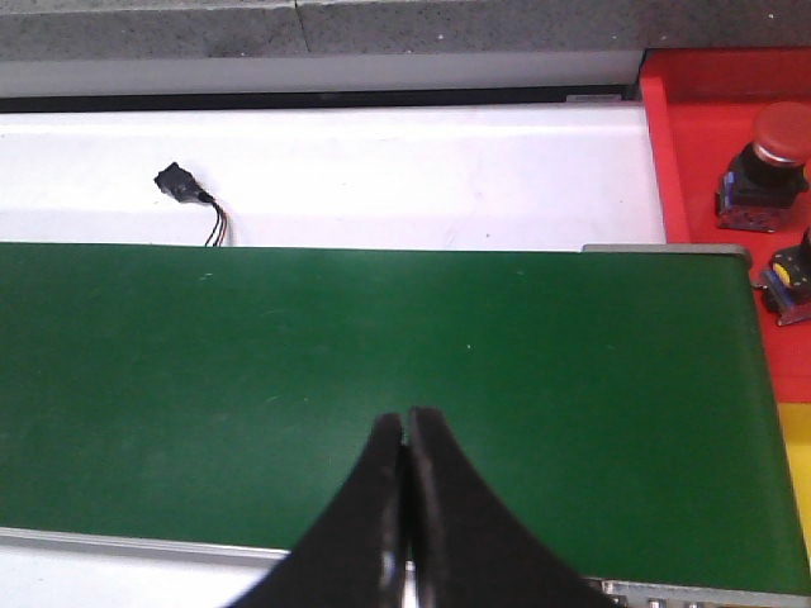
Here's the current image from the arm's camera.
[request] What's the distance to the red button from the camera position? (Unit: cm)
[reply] Roughly 31.8 centimeters.
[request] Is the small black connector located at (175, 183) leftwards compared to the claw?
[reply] Yep
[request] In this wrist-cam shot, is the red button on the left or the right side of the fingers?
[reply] right
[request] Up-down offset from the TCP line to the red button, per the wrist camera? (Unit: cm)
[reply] About 3.9 centimeters up.
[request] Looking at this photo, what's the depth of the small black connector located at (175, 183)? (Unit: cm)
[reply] Somewhere near 42.7 centimeters.
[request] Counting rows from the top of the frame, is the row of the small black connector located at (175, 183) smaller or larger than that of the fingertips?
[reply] The row number is smaller for the small black connector located at (175, 183).
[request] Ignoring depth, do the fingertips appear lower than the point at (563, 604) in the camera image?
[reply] Nope.
